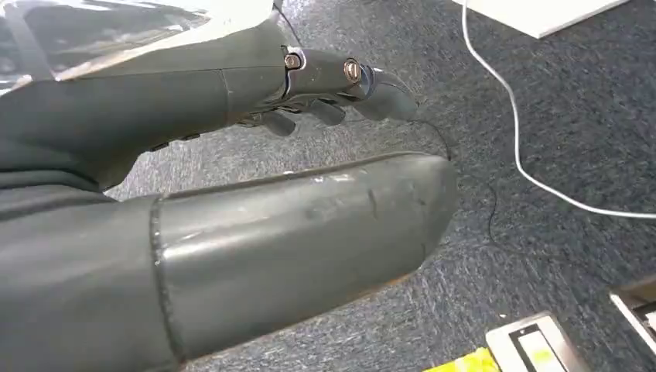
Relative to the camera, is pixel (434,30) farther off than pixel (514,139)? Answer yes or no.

yes

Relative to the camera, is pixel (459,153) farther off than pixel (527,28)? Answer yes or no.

no

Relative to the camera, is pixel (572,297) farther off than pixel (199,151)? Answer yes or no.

no

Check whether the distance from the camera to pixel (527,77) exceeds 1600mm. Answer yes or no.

no

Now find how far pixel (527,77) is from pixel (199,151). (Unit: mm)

926

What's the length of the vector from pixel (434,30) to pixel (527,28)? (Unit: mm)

256

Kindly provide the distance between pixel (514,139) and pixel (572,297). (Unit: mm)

350

